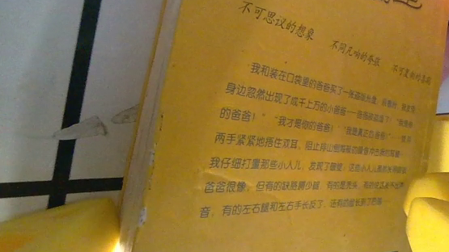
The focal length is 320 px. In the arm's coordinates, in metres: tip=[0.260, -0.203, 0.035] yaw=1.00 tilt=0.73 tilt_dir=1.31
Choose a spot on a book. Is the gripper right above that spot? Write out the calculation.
Book: at (290, 96)
Going straight down, the gripper lands at: (250, 204)
Error right in the image ≈ 0.018 m
Error up in the image ≈ 0.032 m
Image right, in the arm's axes = (cos(yaw), sin(yaw)) = (cos(1.00), sin(1.00)) = (0.540, 0.841)
Image up, in the arm's axes = (-sin(yaw), cos(yaw)) = (-0.841, 0.540)
Move = error right × image right + error up × image up = 0.018 × (0.540, 0.841) + 0.032 × (-0.841, 0.540) = (-0.017, 0.032) m
New position = tip + move = (0.260, -0.203) + (-0.017, 0.032) = (0.243, -0.171) m
Distance to move = √((-0.017)² + 0.032²) = 0.036 m
Lined up (within 0.02 m)? 0.036 ≥ 0.02, so no
